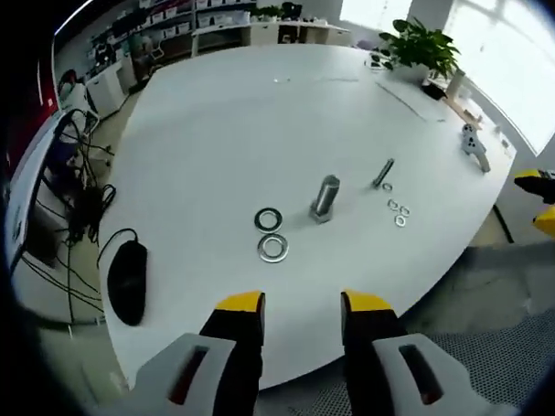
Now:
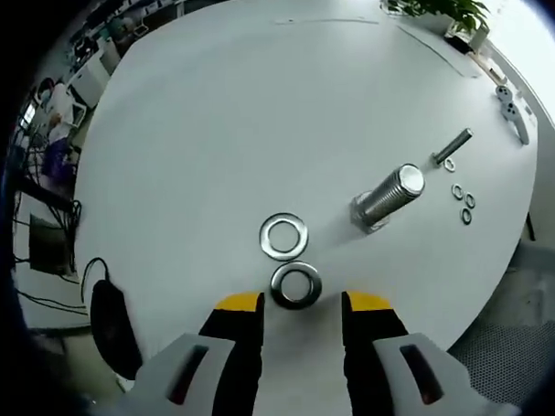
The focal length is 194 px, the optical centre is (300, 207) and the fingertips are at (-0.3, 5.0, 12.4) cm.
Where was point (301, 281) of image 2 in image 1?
[277, 246]
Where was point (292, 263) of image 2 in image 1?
[271, 235]
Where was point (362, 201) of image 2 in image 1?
[315, 201]
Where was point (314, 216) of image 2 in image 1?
[287, 209]
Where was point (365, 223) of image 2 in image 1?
[317, 215]
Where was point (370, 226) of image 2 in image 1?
[319, 217]
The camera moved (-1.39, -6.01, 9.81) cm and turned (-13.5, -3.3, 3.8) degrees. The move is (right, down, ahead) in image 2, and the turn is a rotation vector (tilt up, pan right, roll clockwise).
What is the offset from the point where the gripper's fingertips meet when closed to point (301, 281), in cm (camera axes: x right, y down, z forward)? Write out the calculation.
In image 1: (277, 246)
Lens distortion: small
Without the rotation = (277, 246) rotated by (13.5, 3.3, -3.8) degrees = (290, 201)
Disparity in y = 201 − 281 = -80 px
Pixels from centre = 201 − 207 = -6 px
Depth = (focal length × move down − pixels from centre × move ahead) / disparity = (194 × (-6.01) − (-6) × 9.81) / (-80) = (-1165.94 − (-58.86)) / (-80) = -1107.08 / (-80) = 13.8 cm
Right of the camera ≈ 0.1 cm
Down from the camera ≈ 5.6 cm
Offset = (right, down, depth) − fingertips = (0.1, 5.6, 13.8) − (-0.3, 5.0, 12.4) = (0.4, 0.6, 1.4) cm
Is that point where the fingertips would close? maybe
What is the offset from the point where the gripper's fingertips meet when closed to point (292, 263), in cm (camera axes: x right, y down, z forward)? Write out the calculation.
In image 1: (271, 235)
Lens distortion: small
Without the rotation = (271, 235) rotated by (13.5, 3.3, -3.8) degrees = (283, 191)
Disparity in y = 191 − 263 = -72 px
Pixels from centre = 191 − 207 = -16 px
Depth = (focal length × move down − pixels from centre × move ahead) / disparity = (194 × (-6.01) − (-16) × 9.81) / (-72) = (-1165.94 − (-156.96)) / (-72) = -1008.98 / (-72) = 14.0 cm
Right of the camera ≈ -0.6 cm
Down from the camera ≈ 4.2 cm
Offset = (right, down, depth) − fingertips = (-0.6, 4.2, 14.0) − (-0.3, 5.0, 12.4) = (-0.3, -0.8, 1.6) cm
Is that point where the fingertips would close? no
